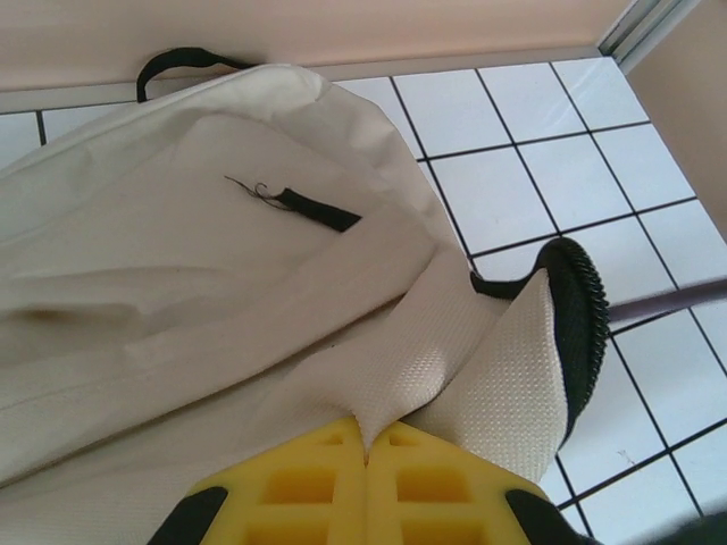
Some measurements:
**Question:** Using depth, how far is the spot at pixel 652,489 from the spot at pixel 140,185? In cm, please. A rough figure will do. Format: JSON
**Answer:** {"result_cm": 45}

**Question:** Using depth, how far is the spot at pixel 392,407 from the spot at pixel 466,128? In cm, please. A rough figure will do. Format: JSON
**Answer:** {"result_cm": 40}

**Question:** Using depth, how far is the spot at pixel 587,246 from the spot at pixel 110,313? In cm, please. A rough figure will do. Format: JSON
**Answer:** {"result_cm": 40}

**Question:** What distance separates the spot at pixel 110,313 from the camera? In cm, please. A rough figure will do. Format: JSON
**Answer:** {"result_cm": 29}

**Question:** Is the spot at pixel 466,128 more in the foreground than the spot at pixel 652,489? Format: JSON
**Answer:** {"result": false}

